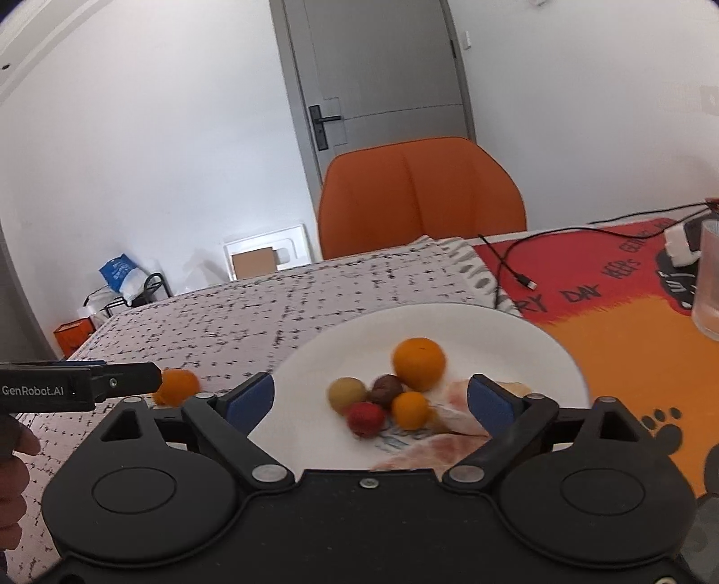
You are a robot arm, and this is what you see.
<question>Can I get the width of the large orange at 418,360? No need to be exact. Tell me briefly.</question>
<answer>The span of the large orange at 418,360 from edge to edge is 37 mm.</answer>
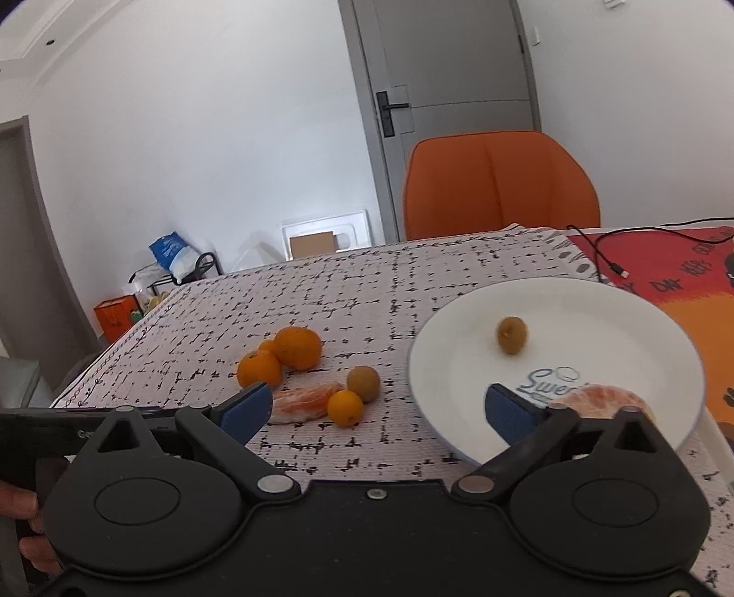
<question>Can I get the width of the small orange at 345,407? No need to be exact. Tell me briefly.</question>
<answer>The span of the small orange at 345,407 from edge to edge is 25 mm.</answer>
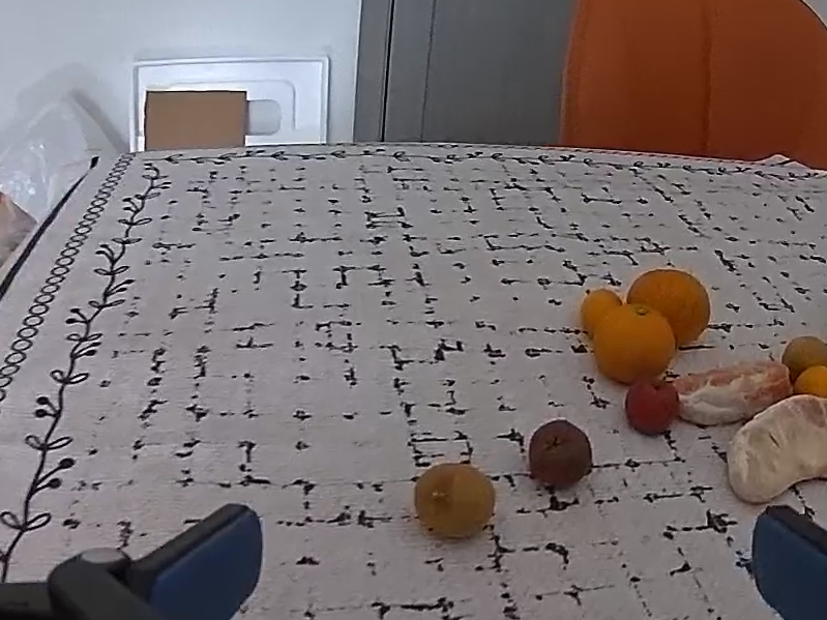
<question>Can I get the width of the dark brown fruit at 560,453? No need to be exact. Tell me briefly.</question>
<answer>The span of the dark brown fruit at 560,453 from edge to edge is 24 mm.</answer>
